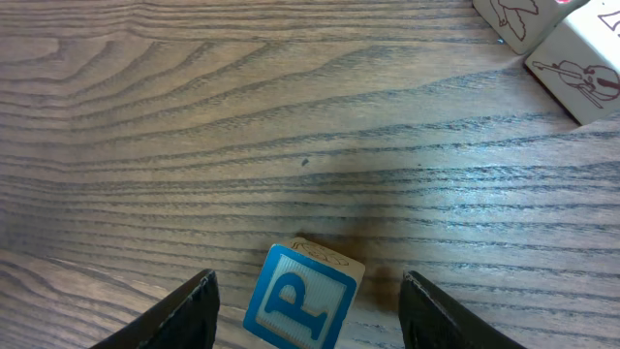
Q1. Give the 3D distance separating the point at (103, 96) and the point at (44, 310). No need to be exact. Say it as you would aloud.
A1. Eleven centimetres

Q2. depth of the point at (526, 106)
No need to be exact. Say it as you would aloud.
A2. Twelve centimetres

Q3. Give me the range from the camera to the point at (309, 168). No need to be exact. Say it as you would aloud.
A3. Thirteen centimetres

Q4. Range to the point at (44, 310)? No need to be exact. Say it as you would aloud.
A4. Sixteen centimetres

